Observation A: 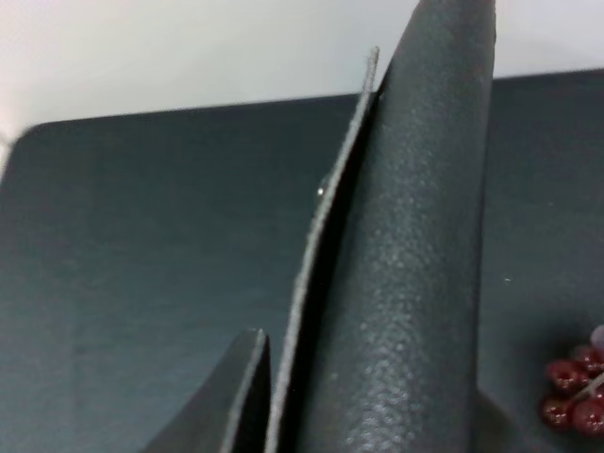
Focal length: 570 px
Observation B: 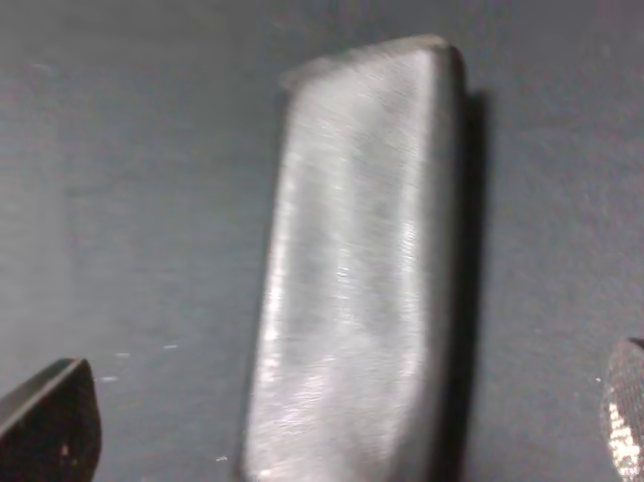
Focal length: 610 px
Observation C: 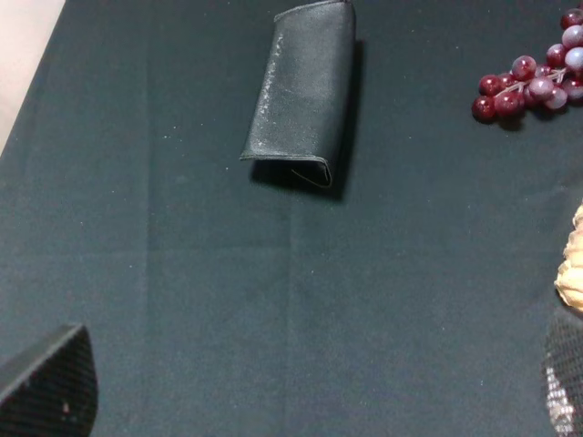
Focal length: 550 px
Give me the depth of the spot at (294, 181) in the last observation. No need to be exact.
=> 43 centimetres
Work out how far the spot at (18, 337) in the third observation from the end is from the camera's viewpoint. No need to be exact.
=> 39 centimetres
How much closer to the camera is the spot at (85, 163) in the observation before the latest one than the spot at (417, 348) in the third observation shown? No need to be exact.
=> 7 centimetres
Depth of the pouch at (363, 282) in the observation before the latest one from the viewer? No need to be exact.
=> 22 centimetres
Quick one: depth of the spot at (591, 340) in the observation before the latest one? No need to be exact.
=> 23 centimetres
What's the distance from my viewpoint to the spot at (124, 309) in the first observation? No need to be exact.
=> 39 centimetres
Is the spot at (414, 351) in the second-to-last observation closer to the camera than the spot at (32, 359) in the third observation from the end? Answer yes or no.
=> yes
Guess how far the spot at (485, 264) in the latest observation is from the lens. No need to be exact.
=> 39 centimetres
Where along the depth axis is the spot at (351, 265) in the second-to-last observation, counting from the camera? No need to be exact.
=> 22 centimetres
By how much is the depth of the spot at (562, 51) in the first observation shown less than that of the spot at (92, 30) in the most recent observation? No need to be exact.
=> 9 centimetres
